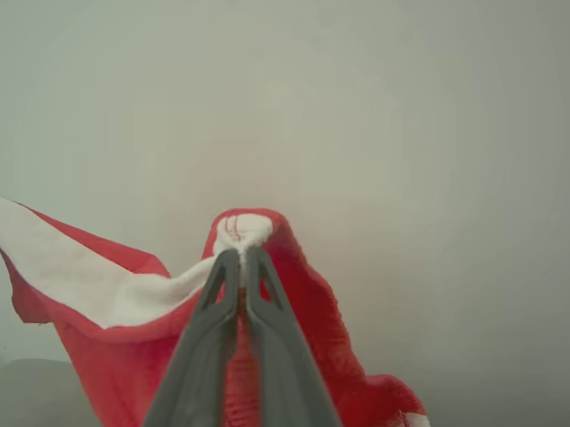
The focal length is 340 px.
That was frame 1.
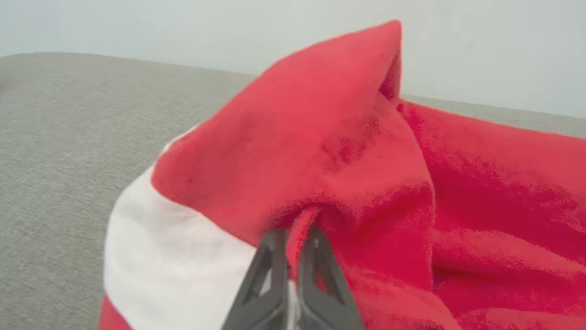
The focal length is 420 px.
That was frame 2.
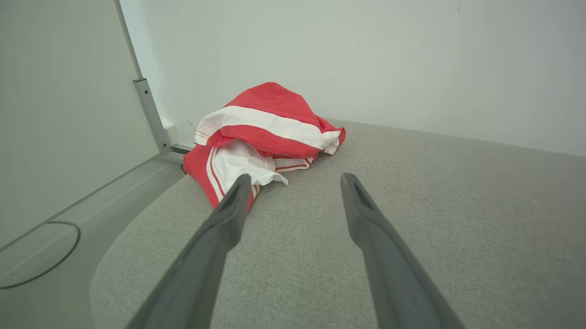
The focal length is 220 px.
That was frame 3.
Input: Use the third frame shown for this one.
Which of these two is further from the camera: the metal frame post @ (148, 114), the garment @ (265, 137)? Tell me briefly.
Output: Farther: the metal frame post
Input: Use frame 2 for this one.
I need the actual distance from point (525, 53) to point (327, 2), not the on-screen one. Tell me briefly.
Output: Estimated: 23.5 cm.
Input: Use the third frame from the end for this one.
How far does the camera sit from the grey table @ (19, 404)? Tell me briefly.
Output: About 40.7 cm from the camera.
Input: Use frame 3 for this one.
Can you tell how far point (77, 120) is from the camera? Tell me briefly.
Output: Roughly 65.8 cm from the viewpoint.
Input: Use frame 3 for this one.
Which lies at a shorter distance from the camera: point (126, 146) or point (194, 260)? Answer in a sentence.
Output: Point (194, 260) is in front.
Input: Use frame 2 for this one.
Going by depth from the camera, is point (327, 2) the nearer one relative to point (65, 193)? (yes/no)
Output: No
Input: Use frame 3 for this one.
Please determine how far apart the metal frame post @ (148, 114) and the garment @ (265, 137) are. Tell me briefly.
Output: Around 81.5 cm.
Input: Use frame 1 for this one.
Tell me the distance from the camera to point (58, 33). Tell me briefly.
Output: 40.8 cm.
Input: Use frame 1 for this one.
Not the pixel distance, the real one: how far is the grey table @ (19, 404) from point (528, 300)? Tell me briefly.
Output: Best guess: 61.8 cm.
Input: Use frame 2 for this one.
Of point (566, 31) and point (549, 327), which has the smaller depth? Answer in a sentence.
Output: Point (549, 327) is nearer the lens.
